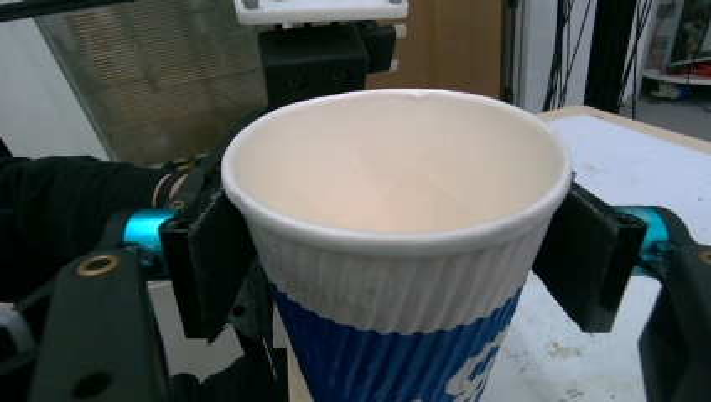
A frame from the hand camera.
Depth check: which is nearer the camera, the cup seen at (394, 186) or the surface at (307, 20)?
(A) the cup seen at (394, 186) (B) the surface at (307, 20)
A
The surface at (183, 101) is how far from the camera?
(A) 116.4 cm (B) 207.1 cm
B
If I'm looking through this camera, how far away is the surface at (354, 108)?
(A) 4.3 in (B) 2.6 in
A
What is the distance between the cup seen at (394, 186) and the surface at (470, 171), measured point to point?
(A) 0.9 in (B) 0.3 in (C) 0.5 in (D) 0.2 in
A
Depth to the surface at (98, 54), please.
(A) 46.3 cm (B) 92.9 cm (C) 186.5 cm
C
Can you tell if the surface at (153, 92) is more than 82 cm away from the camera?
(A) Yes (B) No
A
